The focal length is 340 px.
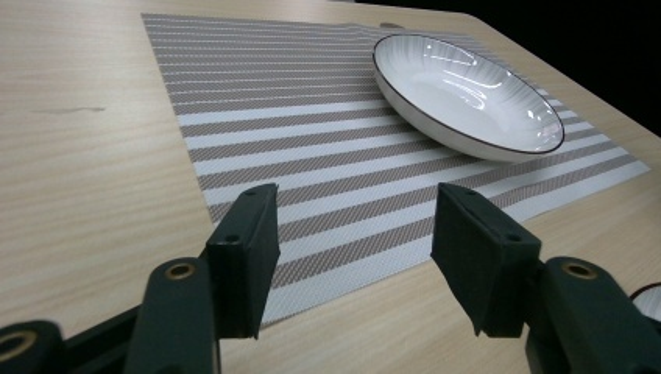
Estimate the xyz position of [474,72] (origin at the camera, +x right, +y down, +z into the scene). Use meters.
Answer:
(0.156, -0.124, 0.364)

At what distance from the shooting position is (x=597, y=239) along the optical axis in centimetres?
25.6

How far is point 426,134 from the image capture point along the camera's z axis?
10.70 inches

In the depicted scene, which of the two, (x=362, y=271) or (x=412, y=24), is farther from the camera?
(x=412, y=24)

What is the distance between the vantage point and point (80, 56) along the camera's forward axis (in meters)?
0.240

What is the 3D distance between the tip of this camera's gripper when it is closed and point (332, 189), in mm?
104

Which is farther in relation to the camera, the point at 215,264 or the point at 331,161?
the point at 331,161

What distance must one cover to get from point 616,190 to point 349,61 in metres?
0.283

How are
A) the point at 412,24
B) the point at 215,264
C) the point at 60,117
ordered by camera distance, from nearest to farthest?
the point at 215,264 < the point at 60,117 < the point at 412,24

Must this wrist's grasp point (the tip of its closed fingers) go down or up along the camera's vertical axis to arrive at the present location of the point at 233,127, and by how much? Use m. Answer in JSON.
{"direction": "up", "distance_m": 0.049}

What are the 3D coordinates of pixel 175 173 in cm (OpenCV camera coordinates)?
(-8.9, -0.8, 19.3)

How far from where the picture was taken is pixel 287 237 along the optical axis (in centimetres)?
18.4

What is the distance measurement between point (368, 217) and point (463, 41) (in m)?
0.401

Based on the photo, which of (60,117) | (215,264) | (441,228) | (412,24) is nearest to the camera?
(215,264)

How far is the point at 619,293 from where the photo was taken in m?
0.058

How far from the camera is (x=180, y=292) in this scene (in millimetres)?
61

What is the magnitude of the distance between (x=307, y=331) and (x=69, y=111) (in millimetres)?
192

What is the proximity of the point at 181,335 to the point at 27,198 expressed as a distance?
0.540 ft

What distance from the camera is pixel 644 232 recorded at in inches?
11.00

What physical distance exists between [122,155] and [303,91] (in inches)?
5.85

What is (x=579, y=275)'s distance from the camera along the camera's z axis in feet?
0.208

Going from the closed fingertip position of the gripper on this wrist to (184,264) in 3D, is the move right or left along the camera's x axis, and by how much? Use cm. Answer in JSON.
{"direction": "left", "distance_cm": 3.9}

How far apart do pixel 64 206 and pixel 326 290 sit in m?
0.133

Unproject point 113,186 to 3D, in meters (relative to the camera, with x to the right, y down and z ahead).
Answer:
(-0.114, -0.001, 0.177)

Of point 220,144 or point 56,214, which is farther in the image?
point 220,144

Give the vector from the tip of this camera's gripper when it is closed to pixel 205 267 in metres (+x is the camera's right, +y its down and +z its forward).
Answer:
(-0.035, 0.009, -0.046)

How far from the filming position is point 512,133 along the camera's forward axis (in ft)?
1.055
